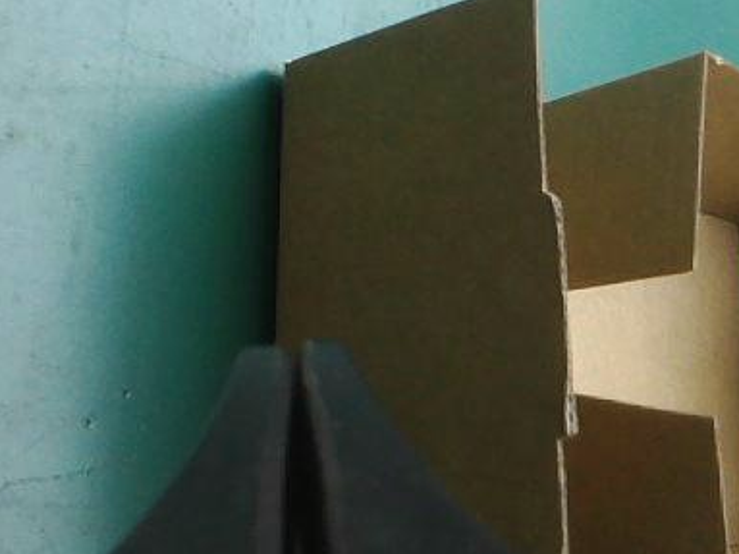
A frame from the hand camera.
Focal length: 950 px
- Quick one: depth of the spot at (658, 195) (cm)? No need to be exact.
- Looks like 30 centimeters.
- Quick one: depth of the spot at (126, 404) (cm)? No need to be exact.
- Looks like 27 centimeters.
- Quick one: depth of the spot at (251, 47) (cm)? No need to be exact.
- Looks like 32 centimeters.
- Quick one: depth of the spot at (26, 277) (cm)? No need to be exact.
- Looks like 25 centimeters.
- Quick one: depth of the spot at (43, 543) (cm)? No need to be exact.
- Looks like 25 centimeters.
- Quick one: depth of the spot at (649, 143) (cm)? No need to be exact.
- Looks like 31 centimeters.
